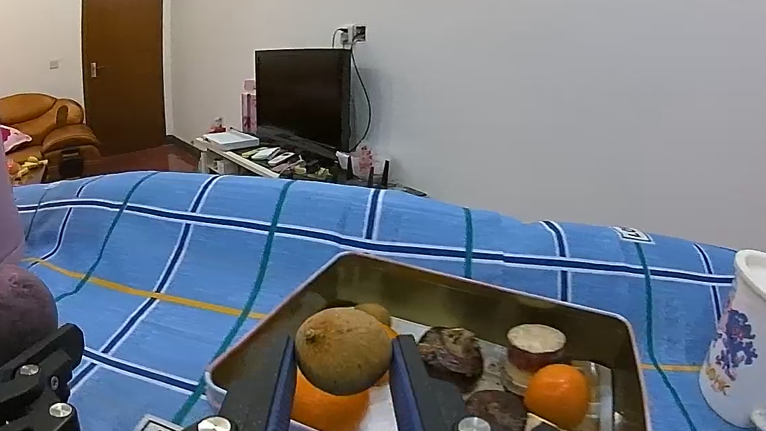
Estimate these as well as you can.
[request] To grab the blue checked cloth at pixel 184,257, should the gripper move toward the left or right side of the image?
[reply] left
[request] Measuring sideways from the blue checked cloth at pixel 184,257, which edge of the frame, right or left, could a ruler reach in the shortest distance?
[reply] left
[request] Suppose a sound pulse were emitted from the camera. Which would it hit later, the television or the small yellow-brown fruit at pixel 343,349?
[reply] the television
[request] With +z pointing forward from the camera, does the small yellow-brown fruit at pixel 343,349 have the lesser z coordinate compared with the television?
[reply] yes
[request] In a coordinate system for this image where y increases upward, would the television get a higher y value than the small yellow-brown fruit at pixel 343,349?
[reply] yes
